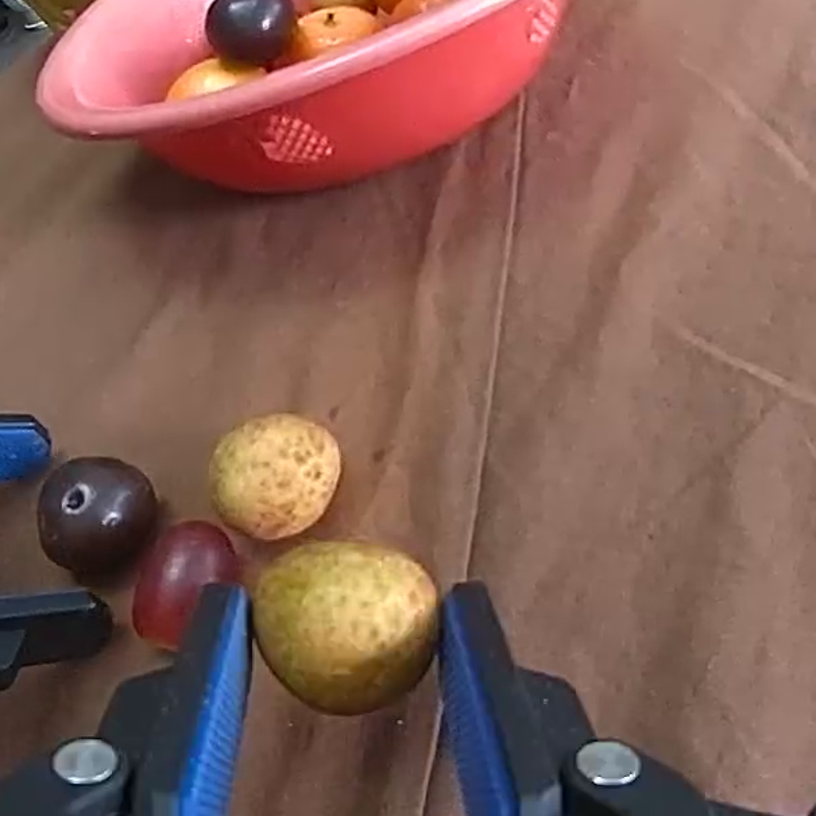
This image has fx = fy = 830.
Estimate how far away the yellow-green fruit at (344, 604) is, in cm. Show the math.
Actual span ≈ 2.5 cm
Edge pixels: (344, 542), (344, 714)
Span in pixels = 714 − 542 = 172 px
Depth = focal length × actual span ÷ span in pixels = 830 × 2.5 ÷ 172 = 12.1 cm
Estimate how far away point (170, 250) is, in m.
0.257
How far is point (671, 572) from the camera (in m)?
0.138
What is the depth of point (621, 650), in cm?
13.3
